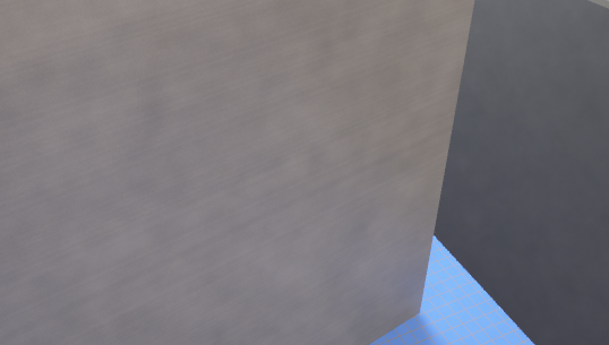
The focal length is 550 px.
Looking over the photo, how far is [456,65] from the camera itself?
34.6 cm

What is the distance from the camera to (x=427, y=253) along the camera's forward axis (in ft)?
1.50

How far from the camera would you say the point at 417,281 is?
1.545ft

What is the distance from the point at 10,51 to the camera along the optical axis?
186 millimetres

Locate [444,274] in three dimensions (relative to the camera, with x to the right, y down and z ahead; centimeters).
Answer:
(13.0, 9.4, 54.0)

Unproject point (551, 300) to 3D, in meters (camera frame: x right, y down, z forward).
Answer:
(0.409, 0.210, 0.977)

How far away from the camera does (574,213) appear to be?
0.87 meters

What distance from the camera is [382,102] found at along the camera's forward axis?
1.060ft

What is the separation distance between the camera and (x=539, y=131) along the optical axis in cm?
88.2

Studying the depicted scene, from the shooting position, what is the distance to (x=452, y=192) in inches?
45.19

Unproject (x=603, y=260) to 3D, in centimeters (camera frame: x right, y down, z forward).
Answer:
(42.9, 12.5, 84.9)

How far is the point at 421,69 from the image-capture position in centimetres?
32.9
